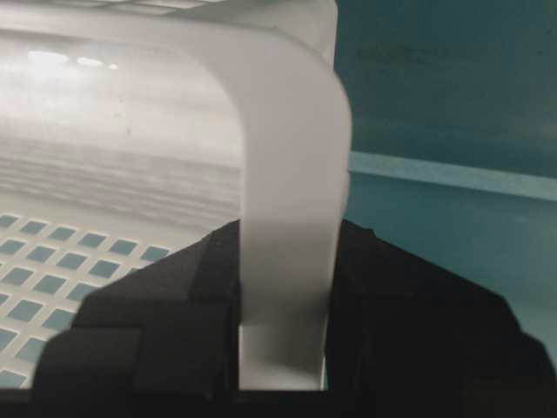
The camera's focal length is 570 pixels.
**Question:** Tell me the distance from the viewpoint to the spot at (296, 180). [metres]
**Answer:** 0.103 m

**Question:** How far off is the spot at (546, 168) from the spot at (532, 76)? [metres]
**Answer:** 0.049 m

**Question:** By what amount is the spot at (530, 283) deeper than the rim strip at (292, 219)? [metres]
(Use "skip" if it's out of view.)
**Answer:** 0.217 m

